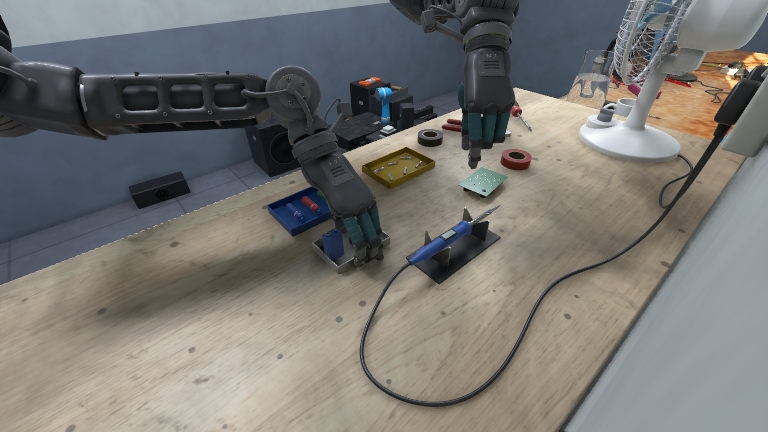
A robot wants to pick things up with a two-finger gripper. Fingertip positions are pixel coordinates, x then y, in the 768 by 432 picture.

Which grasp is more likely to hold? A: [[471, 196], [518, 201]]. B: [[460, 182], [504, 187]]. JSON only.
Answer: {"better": "B", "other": "slips"}

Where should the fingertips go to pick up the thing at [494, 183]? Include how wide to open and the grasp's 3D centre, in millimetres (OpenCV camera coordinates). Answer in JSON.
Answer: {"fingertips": [[460, 179], [500, 195]], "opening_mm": 88, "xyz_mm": [189, -56, 672]}

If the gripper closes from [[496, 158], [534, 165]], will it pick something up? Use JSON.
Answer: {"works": true}

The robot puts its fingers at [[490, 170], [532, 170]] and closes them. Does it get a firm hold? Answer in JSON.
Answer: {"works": false, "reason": "slips"}

